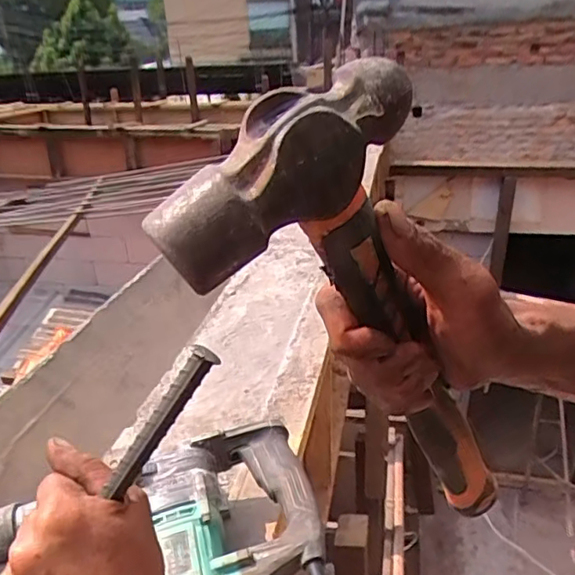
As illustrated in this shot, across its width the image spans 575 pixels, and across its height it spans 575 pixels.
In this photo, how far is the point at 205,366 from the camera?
31.1cm

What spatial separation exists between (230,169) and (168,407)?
158 millimetres

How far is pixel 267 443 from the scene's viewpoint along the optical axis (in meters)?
0.66

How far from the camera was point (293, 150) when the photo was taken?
0.668 feet

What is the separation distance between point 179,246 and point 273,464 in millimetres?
489

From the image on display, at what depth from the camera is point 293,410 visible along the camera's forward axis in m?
0.86

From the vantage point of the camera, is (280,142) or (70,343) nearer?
(280,142)

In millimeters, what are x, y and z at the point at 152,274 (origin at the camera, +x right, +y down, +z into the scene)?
(-372, -36, 1566)

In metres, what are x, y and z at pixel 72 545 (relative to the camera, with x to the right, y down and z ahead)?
(-0.112, 0.135, 0.298)

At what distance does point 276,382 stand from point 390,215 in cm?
70.7

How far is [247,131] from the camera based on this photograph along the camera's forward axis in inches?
8.55

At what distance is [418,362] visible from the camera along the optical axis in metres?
0.30

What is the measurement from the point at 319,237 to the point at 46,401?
97.3 centimetres

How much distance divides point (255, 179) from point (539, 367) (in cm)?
21.6

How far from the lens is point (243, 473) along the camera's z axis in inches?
29.21

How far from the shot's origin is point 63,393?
1.11m

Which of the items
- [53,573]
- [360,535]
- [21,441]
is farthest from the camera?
[21,441]

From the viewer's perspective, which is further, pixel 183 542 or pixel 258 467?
pixel 258 467

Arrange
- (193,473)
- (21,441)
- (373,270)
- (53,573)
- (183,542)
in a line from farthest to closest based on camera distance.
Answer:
(21,441), (193,473), (183,542), (53,573), (373,270)

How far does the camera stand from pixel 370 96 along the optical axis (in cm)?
21.7

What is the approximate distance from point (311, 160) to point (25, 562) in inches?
9.81

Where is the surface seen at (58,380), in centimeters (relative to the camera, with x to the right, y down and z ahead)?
(-45.0, 18.2, 111.8)

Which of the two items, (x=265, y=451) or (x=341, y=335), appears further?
(x=265, y=451)
